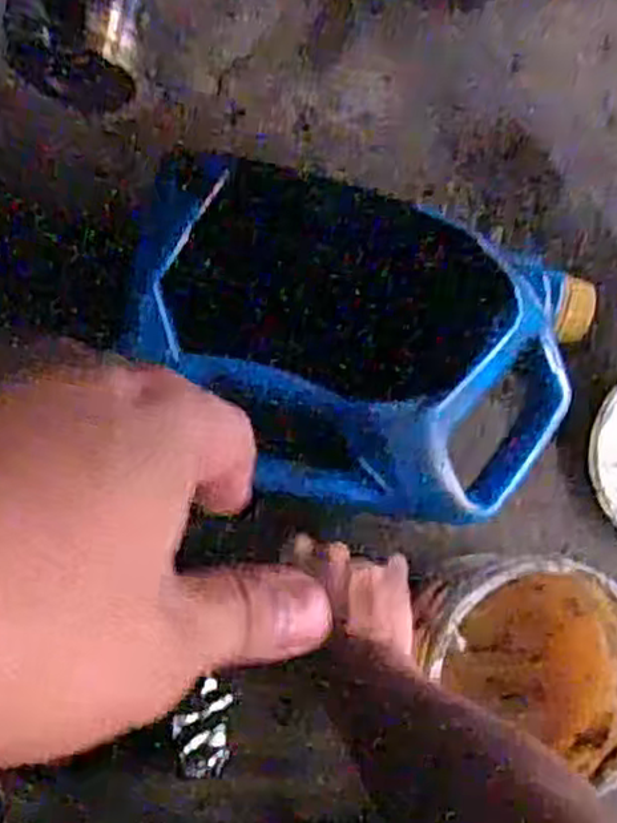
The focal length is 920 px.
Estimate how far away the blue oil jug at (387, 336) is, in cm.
63.4
